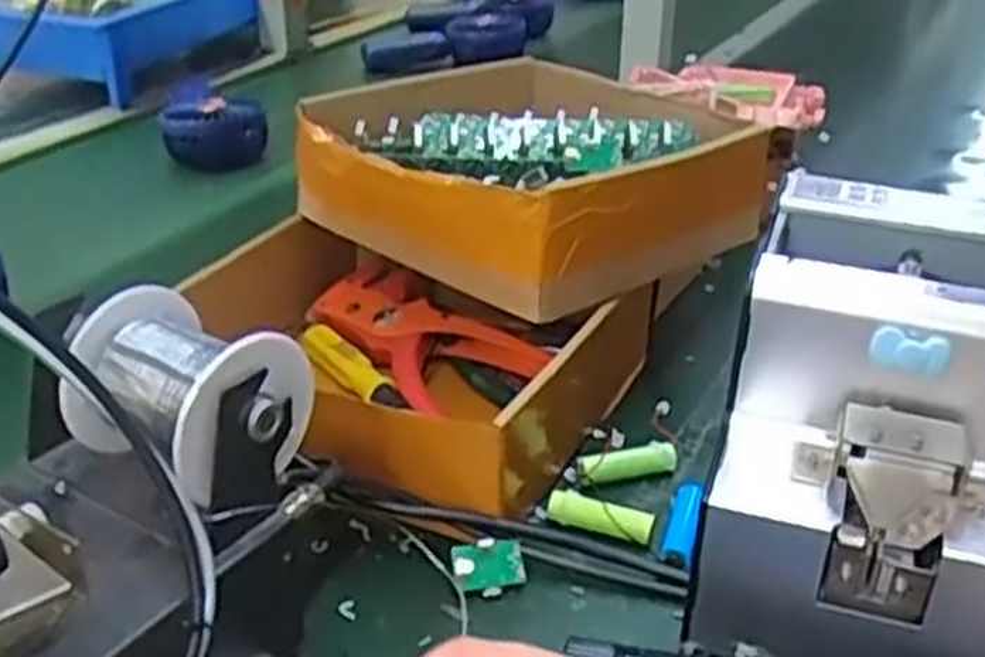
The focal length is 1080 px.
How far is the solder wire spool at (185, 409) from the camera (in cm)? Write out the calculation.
Opposite edges: (66, 332), (298, 448)
Physical span ≈ 9.4 cm
Apparent span = sqrt((298 - 66)^2 + (448 - 332)^2) = 259 px
Distance from the camera = focal length * physical span / apparent span = 1080 * 9.4 / 259 = 39.2 cm
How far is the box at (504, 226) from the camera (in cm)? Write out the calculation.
Opposite edges: (298, 103), (749, 242)
Physical span ≈ 27.3 cm
Apparent span = sqrt((749 - 298)^2 + (242 - 103)^2) = 472 px
Distance from the camera = focal length * physical span / apparent span = 1080 * 27.3 / 472 = 62.5 cm
